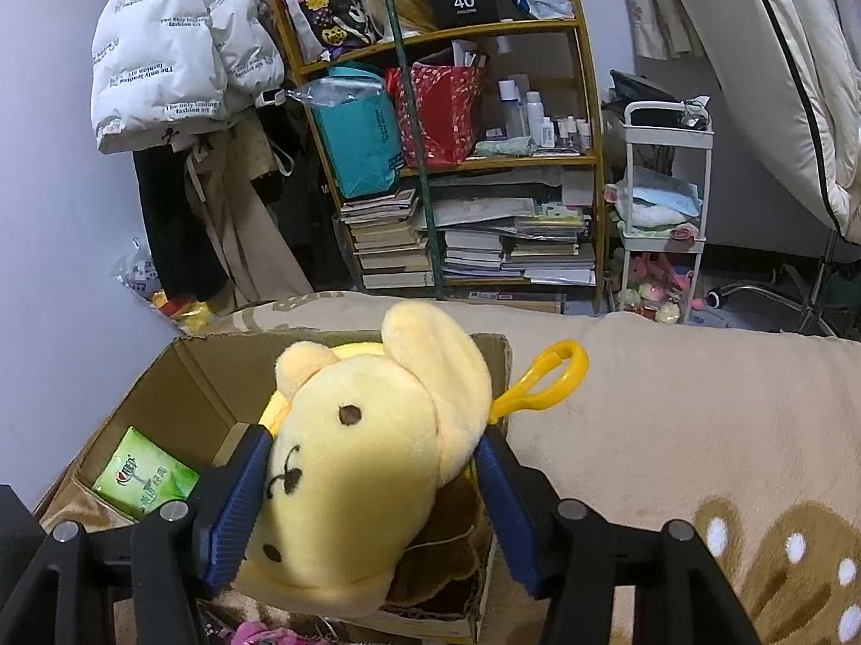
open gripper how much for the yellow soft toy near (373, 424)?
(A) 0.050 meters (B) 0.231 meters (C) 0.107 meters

A

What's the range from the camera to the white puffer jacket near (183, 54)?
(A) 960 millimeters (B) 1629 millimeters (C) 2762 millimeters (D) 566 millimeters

D

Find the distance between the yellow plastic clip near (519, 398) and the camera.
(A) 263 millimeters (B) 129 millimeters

B

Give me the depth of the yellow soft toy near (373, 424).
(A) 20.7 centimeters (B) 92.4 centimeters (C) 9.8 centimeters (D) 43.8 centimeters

C

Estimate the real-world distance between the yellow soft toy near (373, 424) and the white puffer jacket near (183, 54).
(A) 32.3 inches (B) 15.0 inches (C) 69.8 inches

A

